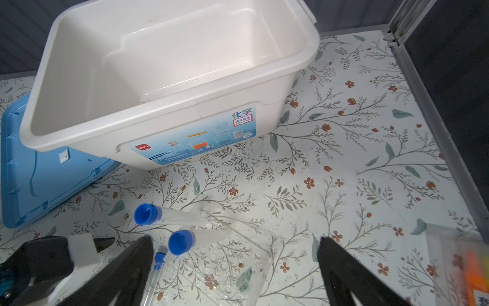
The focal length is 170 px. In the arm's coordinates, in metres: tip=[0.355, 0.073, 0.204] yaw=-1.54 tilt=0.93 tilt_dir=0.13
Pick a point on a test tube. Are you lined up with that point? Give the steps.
Test tube: at (150, 215)
Spot straight below the gripper: (250, 241)
Error right in the image ≈ -0.069 m
Error up in the image ≈ 0.020 m
Image right, in the arm's axes = (cos(yaw), sin(yaw)) = (cos(-1.54), sin(-1.54)) = (0.031, -1.000)
Image up, in the arm's axes = (-sin(yaw), cos(yaw)) = (1.000, 0.031)
Move = error right · image right + error up · image up = -0.069 · (0.031, -1.000) + 0.020 · (1.000, 0.031) = (0.018, 0.070) m
New position = tip + move = (0.355, 0.073) + (0.018, 0.070) = (0.373, 0.143) m
Distance to move = √(0.018² + 0.070²) = 0.072 m
Lined up (within 0.02 m)? 0.072 ≥ 0.02, so no
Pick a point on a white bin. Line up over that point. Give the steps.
White bin: at (163, 80)
Spot straight below the gripper: (250, 241)
Error right in the image ≈ -0.179 m
Error up in the image ≈ 0.304 m
Image right, in the arm's axes = (cos(yaw), sin(yaw)) = (cos(-1.54), sin(-1.54)) = (0.031, -1.000)
Image up, in the arm's axes = (-sin(yaw), cos(yaw)) = (1.000, 0.031)
Move = error right · image right + error up · image up = -0.179 · (0.031, -1.000) + 0.304 · (1.000, 0.031) = (0.298, 0.188) m
New position = tip + move = (0.355, 0.073) + (0.298, 0.188) = (0.653, 0.261) m
Distance to move = √(0.298² + 0.188²) = 0.352 m
Lined up already (within 0.02 m)? 0.352 ≥ 0.02, so no
